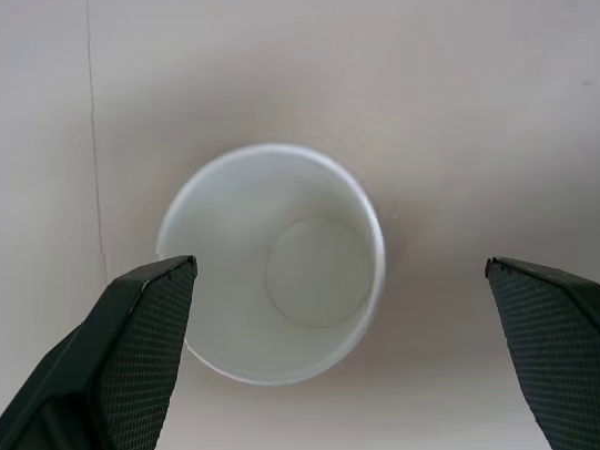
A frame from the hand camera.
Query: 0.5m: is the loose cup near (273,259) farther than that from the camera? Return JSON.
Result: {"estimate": false}
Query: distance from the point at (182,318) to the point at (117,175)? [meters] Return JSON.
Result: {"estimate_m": 0.187}
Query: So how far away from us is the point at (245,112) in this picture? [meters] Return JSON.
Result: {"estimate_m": 0.235}
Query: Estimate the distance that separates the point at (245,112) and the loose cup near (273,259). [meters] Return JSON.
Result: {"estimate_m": 0.082}
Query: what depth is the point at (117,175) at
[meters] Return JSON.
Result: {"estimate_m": 0.255}
